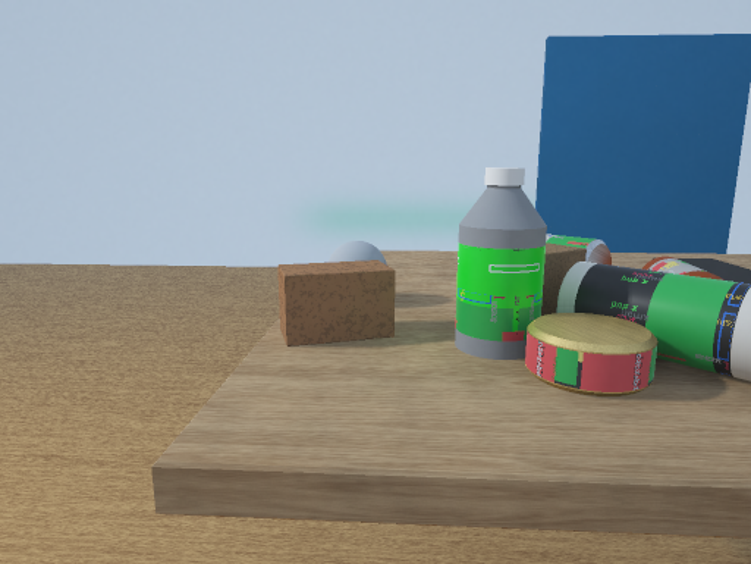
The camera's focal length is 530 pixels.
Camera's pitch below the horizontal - 12°
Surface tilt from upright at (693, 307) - 31°
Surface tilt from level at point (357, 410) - 0°
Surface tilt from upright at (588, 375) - 0°
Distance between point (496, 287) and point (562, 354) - 2.9 inches
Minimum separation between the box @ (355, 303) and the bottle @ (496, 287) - 2.1 inches
